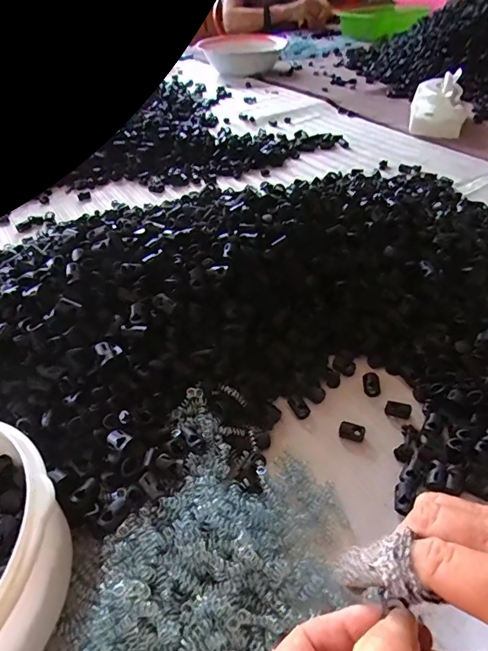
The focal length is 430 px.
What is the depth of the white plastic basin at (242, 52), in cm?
117.7
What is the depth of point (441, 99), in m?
0.740
